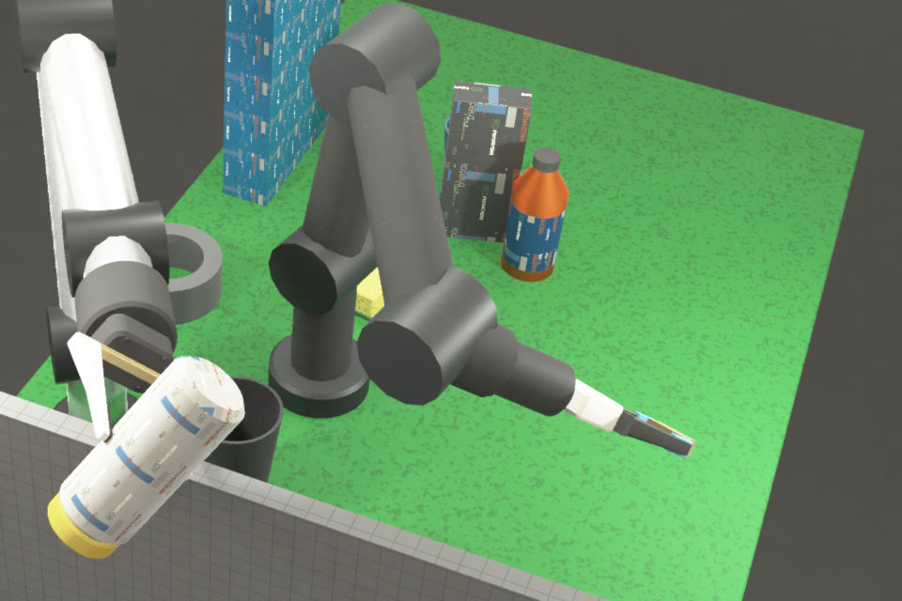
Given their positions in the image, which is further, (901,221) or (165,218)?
(901,221)

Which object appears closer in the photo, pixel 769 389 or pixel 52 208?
pixel 52 208

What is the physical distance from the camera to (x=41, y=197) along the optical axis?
3040mm

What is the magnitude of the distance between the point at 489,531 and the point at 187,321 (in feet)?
1.36

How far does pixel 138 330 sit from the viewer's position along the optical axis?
117.5cm

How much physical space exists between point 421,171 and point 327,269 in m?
0.21

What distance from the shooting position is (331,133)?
4.585ft

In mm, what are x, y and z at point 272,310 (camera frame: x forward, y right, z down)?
(1720, -195, 11)

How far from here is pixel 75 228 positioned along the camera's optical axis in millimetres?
1262

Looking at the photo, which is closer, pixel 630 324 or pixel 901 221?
pixel 630 324

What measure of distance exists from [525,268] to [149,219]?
2.000 ft

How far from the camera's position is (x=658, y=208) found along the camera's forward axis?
6.359 ft

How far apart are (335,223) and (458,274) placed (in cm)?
23.0

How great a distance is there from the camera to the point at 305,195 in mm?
1880

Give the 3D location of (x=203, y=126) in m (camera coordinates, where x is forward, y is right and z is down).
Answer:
(3.273, -0.514, -0.362)

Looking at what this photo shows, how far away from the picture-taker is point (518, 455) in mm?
1596

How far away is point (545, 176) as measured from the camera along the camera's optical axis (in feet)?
5.67
